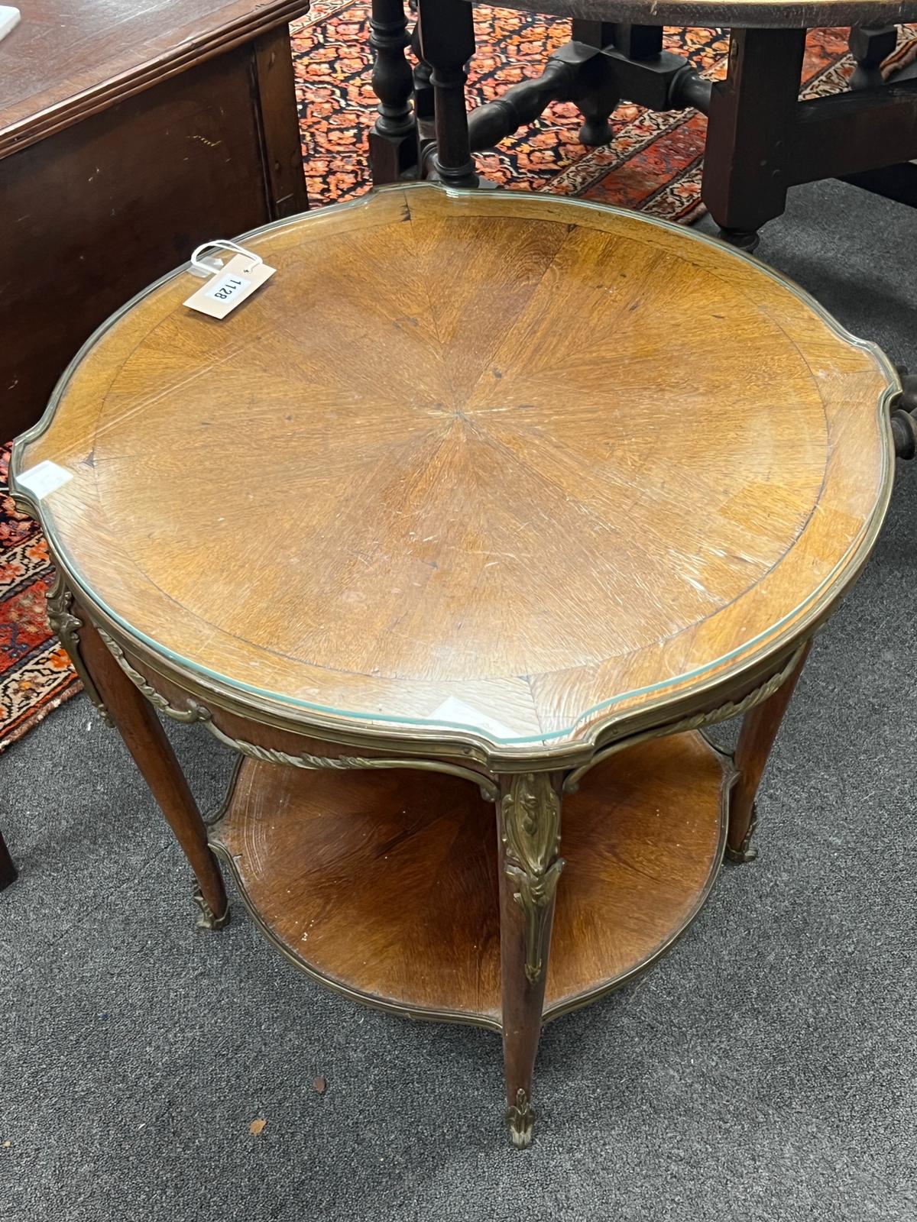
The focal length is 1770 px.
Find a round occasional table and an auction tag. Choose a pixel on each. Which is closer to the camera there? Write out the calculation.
Round occasional table: pixel (460, 580), depth ~ 134.1 cm
Auction tag: pixel (230, 286), depth ~ 158.5 cm
Comparison: 134.1 < 158.5
Answer: round occasional table
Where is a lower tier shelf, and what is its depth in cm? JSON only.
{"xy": [438, 877], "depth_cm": 164.5}
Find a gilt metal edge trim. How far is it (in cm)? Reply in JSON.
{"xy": [603, 724], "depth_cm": 125.7}
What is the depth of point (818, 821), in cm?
184.0
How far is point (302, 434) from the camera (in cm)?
145.8
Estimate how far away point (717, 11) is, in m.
1.498
